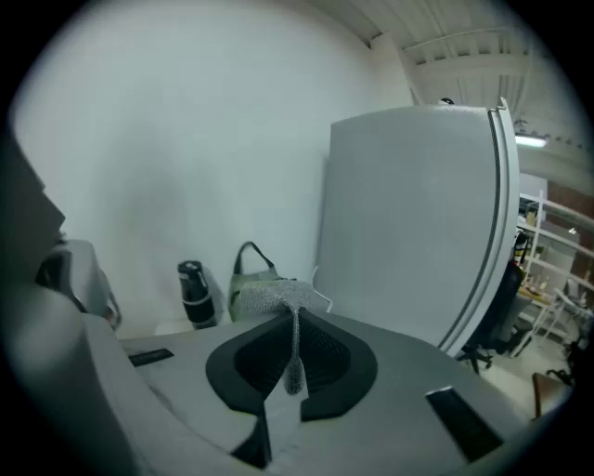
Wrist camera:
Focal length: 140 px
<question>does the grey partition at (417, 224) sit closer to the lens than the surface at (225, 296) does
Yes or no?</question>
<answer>yes</answer>
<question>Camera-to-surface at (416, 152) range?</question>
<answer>Looks like 27.9 cm.</answer>
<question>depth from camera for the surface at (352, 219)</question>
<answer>I'd say 46.0 cm.</answer>
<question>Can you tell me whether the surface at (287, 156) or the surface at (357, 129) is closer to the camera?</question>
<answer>The surface at (357, 129) is nearer the lens.</answer>
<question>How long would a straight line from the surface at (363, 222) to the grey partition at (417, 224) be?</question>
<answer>Looks like 16.2 cm.</answer>
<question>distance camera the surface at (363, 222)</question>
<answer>It's 43.0 cm away.</answer>
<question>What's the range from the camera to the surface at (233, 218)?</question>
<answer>Depth: 50.6 cm.</answer>
